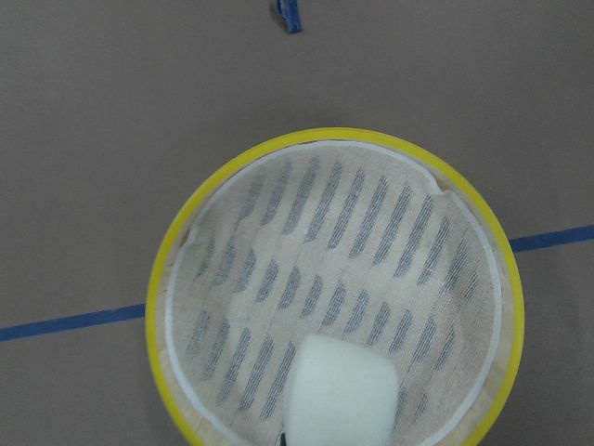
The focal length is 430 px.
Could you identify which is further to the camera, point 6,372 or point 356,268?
point 6,372

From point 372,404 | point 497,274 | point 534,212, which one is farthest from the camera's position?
point 534,212

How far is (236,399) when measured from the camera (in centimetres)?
26.9

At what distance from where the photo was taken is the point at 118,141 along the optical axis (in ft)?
0.917

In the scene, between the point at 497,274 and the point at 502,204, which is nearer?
the point at 497,274

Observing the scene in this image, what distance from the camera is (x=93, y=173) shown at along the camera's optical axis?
282 mm

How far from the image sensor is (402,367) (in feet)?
0.880

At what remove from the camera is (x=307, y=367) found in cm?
18.9

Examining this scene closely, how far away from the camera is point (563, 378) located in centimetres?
27.5

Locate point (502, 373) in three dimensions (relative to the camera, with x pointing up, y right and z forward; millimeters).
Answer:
(-84, 115, 241)

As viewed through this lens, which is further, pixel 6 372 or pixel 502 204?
pixel 6 372

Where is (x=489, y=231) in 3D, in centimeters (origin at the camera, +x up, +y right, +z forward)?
(-0.4, 10.9, 24.4)

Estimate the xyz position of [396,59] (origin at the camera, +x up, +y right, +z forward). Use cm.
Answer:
(10.3, 6.2, 26.7)

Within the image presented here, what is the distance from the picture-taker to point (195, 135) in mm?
276

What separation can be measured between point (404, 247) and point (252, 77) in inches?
5.62

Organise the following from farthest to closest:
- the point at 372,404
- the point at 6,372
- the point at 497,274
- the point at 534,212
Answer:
the point at 6,372 → the point at 534,212 → the point at 497,274 → the point at 372,404

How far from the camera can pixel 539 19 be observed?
262mm

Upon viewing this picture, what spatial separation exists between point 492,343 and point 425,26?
0.194 m

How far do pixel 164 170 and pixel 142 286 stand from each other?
0.256 ft

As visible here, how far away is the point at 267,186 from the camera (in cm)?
26.2

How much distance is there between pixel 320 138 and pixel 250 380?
0.513 feet

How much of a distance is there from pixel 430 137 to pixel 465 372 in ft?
0.469
